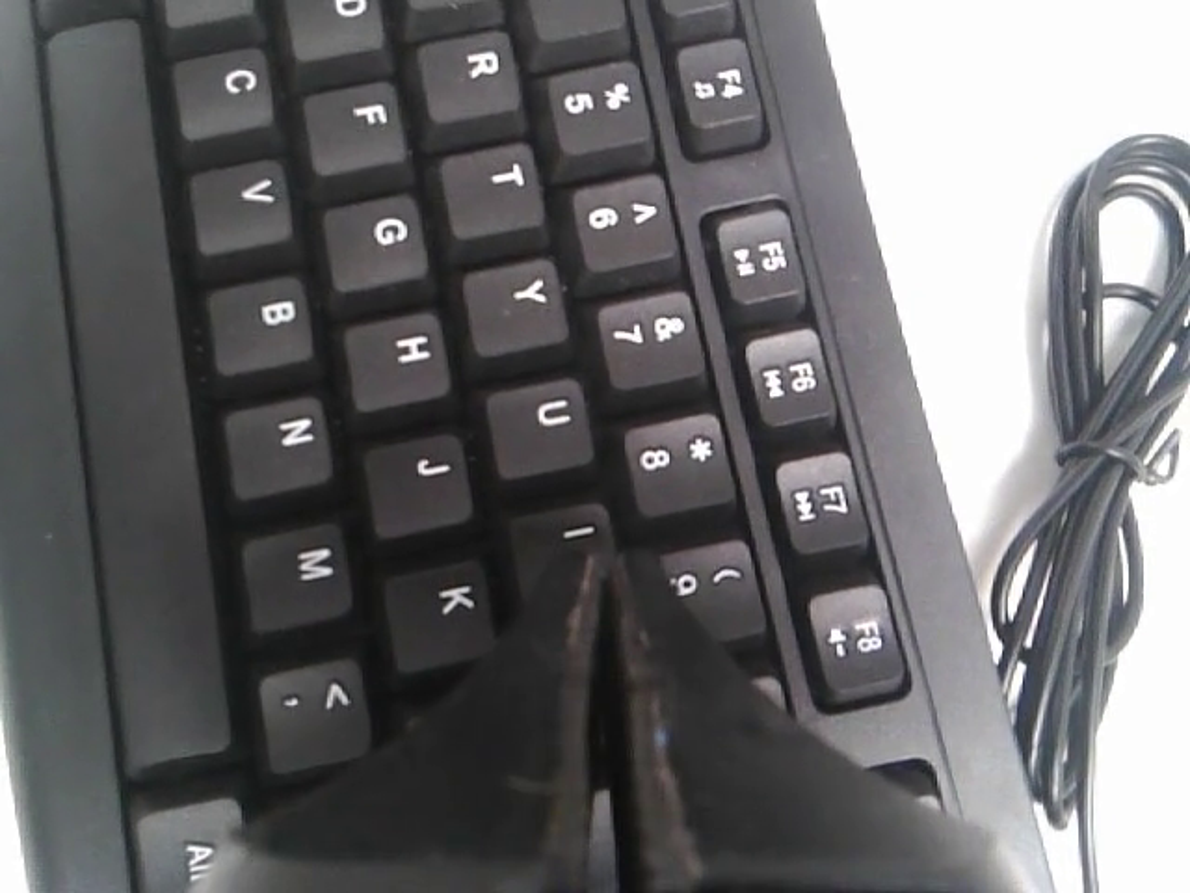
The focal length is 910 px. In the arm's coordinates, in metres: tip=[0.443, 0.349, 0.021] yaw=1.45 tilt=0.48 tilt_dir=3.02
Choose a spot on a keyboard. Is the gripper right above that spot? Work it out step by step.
Keyboard: at (402, 298)
Where the gripper would land: (602, 654)
Error right in the image ≈ -0.031 m
Error up in the image ≈ 0.052 m
Image right, in the arm's axes = (cos(yaw), sin(yaw)) = (cos(1.45), sin(1.45)) = (0.121, 0.993)
Image up, in the arm's axes = (-sin(yaw), cos(yaw)) = (-0.993, 0.121)
Move = error right * image right + error up * image up = -0.031 * (0.121, 0.993) + 0.052 * (-0.993, 0.121) = (-0.055, -0.024) m
Target = tip + move = (0.443, 0.349) + (-0.055, -0.024) = (0.388, 0.325) m
Length of the move = sqrt((-0.055)^2 + (-0.024)^2) = 0.060 m
Lined up (within 0.02 m)? 0.060 >= 0.02, so no
